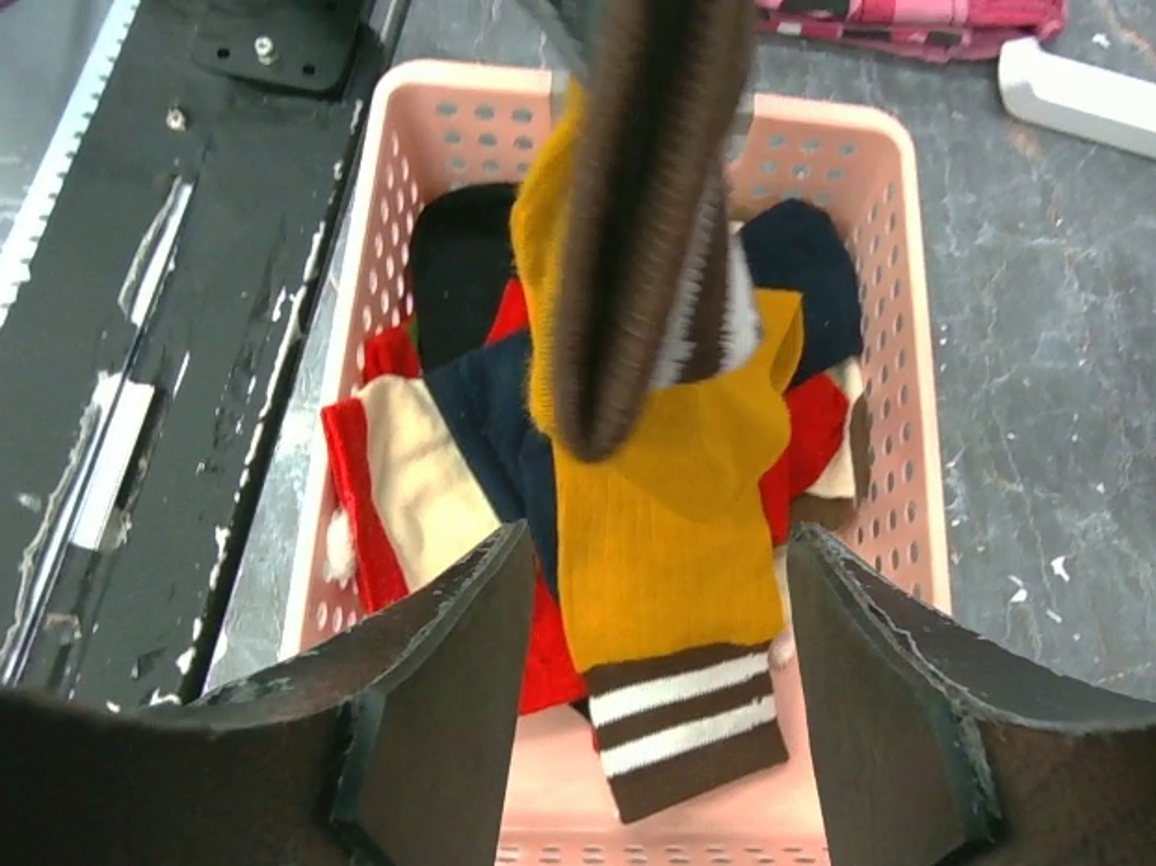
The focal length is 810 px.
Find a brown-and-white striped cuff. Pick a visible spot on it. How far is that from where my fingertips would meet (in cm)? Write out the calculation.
Where the fingertips would meet: pixel (660, 539), depth ≈ 15.0 cm
Brown-and-white striped cuff: pixel (686, 705), depth ≈ 30.2 cm
Forward = object depth - fingertip depth = 30.2 - 15.0 = 15.2 cm
Right of the fingertips ≈ 0.8 cm
Down from the fingertips ≈ 8.0 cm
Total distance = √(forward² + right² + down²) = √(15.2² + 0.8² + 8.0²) = 17.2 cm
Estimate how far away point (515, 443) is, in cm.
30.0
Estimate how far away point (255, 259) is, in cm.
36.1
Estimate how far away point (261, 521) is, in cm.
33.1
